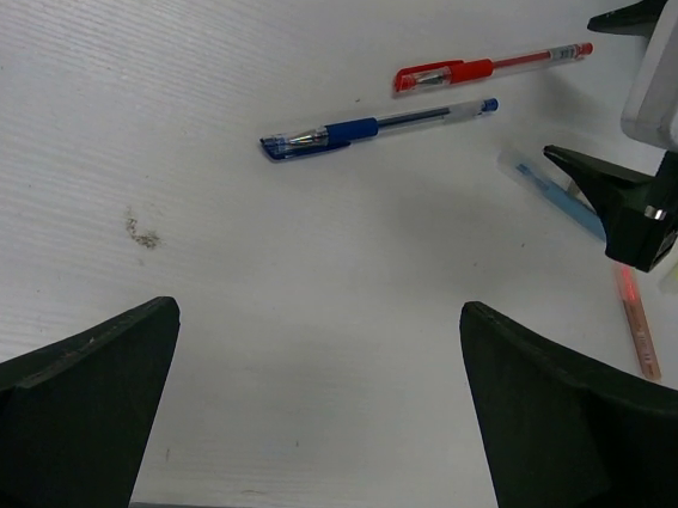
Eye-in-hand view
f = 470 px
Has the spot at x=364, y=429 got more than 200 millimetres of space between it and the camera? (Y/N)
Y
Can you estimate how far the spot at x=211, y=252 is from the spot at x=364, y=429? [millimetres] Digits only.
144
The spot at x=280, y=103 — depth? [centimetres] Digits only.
24.5
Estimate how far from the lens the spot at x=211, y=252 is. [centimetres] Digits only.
24.2
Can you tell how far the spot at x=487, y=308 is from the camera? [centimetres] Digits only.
13.2
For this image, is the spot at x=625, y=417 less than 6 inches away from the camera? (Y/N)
Y
